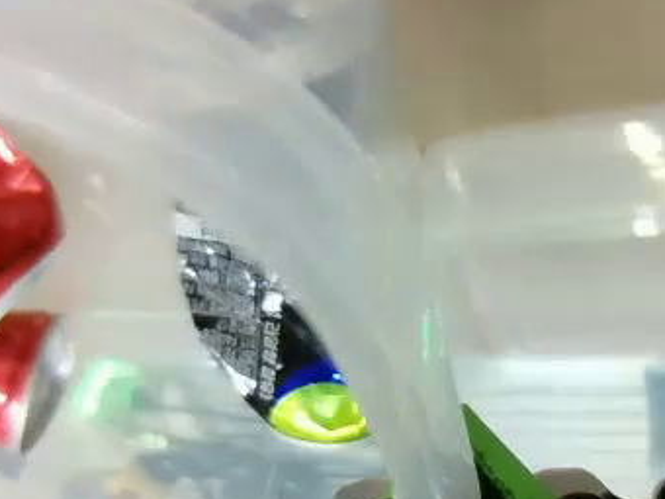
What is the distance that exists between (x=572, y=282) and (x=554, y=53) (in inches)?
5.12

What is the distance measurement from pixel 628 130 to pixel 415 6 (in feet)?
0.36

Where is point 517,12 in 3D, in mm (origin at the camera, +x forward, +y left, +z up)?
(278, -74, 99)

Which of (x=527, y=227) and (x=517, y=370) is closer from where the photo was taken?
(x=527, y=227)

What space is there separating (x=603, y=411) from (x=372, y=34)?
275 millimetres

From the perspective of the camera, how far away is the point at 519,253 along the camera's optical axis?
1.173 ft

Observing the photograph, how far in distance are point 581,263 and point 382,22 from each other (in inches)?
6.28

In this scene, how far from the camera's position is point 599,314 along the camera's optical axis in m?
0.37

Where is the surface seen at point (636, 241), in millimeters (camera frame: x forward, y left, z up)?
(331, -150, 5)

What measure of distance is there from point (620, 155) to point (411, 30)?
0.11m

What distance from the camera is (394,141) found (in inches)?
13.15

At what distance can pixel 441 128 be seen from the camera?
0.32 metres

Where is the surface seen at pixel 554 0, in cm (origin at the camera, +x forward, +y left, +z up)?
(27.0, -8.8, 10.3)

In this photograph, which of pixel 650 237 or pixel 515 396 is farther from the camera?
pixel 515 396

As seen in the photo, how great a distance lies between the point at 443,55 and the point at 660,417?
0.888 ft

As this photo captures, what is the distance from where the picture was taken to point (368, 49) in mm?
302

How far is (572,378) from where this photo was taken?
407mm

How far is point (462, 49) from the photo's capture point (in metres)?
0.29

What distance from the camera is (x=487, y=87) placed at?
0.30 meters

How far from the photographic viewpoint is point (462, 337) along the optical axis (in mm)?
407
